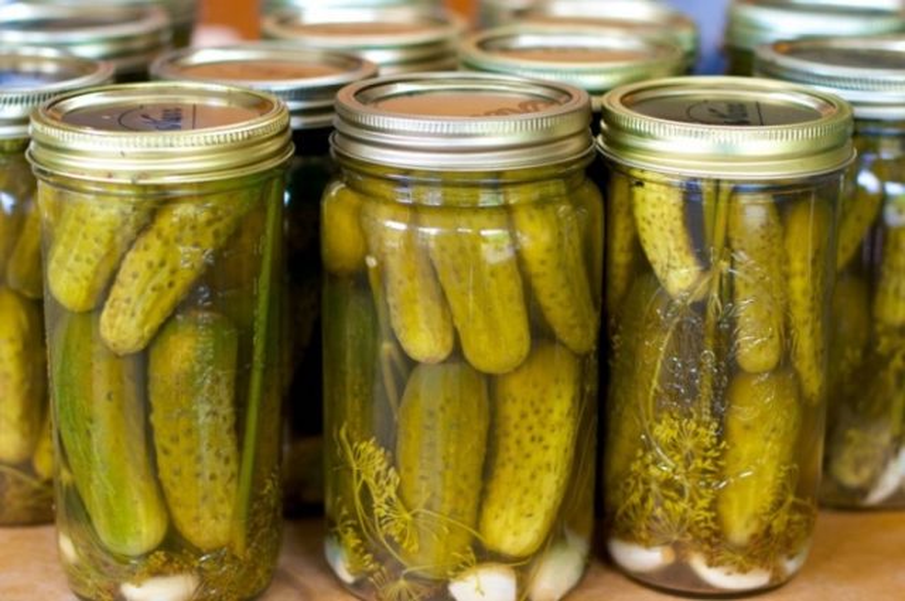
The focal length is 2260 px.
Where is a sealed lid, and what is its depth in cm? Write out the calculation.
Position in the image: (161, 133)
Opposite edges: (31, 136), (289, 133)
Size in pixels = sqrt((289 - 31)^2 + (136 - 133)^2) = 258 px
Real size: about 8.8 cm
Depth = focal length * real size / size in pixels = 2260 * 8.8 / 258 = 77.1 cm
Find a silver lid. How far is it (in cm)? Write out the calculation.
Position in the image: (463, 123)
Opposite edges: (335, 123), (587, 123)
Size in pixels = 587 - 335 = 252 px
Real size: about 8.7 cm
Depth = focal length * real size / size in pixels = 2260 * 8.7 / 252 = 78.0 cm
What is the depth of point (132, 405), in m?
0.789
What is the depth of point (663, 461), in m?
0.823
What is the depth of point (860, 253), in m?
0.875
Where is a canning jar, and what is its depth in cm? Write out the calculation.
Position in the image: (717, 324)
Opposite edges: (709, 591), (730, 78)
Size in pixels = sqrt((730 - 709)^2 + (591 - 78)^2) = 513 px
Real size: about 18.5 cm
Depth = focal length * real size / size in pixels = 2260 * 18.5 / 513 = 81.5 cm
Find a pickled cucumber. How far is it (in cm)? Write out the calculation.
Position in the image: (105, 437)
Opposite edges: (74, 316), (139, 553)
Size in pixels = sqrt((139 - 74)^2 + (553 - 316)^2) = 246 px
Real size: about 8.7 cm
Depth = focal length * real size / size in pixels = 2260 * 8.7 / 246 = 79.9 cm
